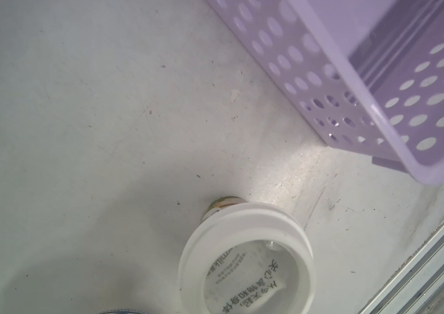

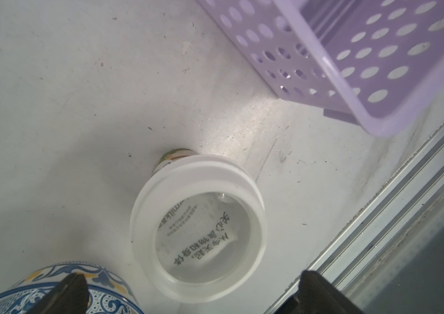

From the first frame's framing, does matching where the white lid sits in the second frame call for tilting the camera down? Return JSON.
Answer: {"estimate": "yes"}
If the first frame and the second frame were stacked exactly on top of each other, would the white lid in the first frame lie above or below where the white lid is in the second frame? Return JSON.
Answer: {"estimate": "below"}
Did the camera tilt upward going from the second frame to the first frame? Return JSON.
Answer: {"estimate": "yes"}
